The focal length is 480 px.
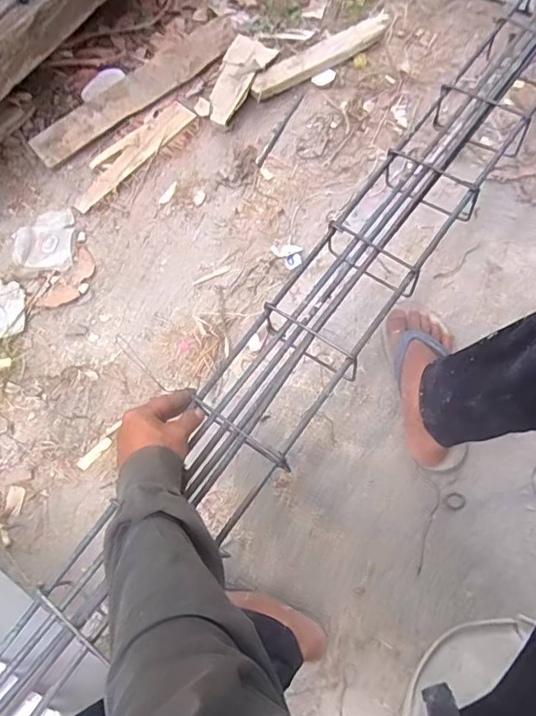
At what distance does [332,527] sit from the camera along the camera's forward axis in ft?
2.333

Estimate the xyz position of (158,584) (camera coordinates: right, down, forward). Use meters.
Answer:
(-0.077, 0.159, 0.330)

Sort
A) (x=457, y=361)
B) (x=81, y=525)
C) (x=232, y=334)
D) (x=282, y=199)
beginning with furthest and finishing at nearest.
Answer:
(x=282, y=199) > (x=232, y=334) > (x=81, y=525) > (x=457, y=361)

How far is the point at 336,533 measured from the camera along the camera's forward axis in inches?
27.83

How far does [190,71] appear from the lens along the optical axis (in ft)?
3.415

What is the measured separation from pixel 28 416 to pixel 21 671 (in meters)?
0.417

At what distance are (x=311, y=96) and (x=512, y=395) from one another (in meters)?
0.812

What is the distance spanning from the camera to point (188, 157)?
39.11 inches

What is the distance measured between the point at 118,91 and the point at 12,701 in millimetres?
1040

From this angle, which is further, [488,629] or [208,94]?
[208,94]

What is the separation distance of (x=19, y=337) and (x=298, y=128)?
67.6cm

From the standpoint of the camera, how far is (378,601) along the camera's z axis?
0.667 meters

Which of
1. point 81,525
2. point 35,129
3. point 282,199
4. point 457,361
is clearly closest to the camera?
point 457,361

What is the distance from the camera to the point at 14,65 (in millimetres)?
896

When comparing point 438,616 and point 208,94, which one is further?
point 208,94

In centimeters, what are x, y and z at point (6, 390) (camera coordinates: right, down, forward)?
(-44.4, 5.6, 82.2)

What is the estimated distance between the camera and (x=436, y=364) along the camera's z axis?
0.659 metres

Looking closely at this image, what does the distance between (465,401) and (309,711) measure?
0.463m

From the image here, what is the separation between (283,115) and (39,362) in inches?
27.11

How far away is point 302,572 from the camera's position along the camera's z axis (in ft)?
2.268

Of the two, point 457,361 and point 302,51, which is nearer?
point 457,361

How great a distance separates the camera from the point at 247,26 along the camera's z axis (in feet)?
3.614

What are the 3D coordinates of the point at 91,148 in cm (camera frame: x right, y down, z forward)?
(-35.9, -42.6, 101.3)
